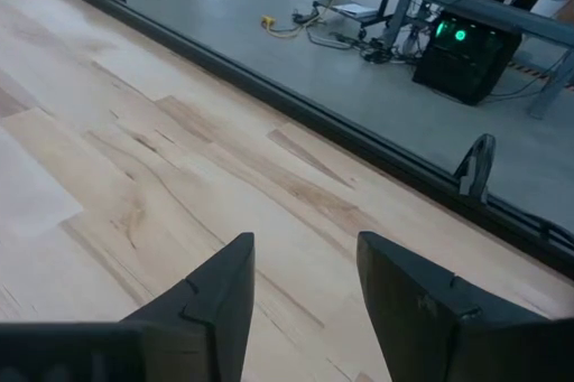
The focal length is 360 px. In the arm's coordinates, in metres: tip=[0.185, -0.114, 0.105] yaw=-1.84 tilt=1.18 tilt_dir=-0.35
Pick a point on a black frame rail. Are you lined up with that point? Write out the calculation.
Black frame rail: at (547, 242)
Spot straight below the gripper: below the image
Gap right in the image ~ 0.242 m
Gap up in the image ~ 0.116 m
Image right, in the arm's axes = (cos(yaw), sin(yaw)) = (cos(-1.84), sin(-1.84)) = (-0.266, -0.964)
Image up, in the arm's axes = (-sin(yaw), cos(yaw)) = (0.964, -0.266)
Move = gap right * image right + gap up * image up = 0.242 * (-0.266, -0.964) + 0.116 * (0.964, -0.266) = (0.047, -0.264) m
Target = tip + move = (0.185, -0.114) + (0.047, -0.264) = (0.232, -0.378) m
Distance to move = sqrt(0.047**2 + (-0.264)**2) = 0.268 m
Lined up (within 0.02 m)? 0.268 >= 0.02, so no
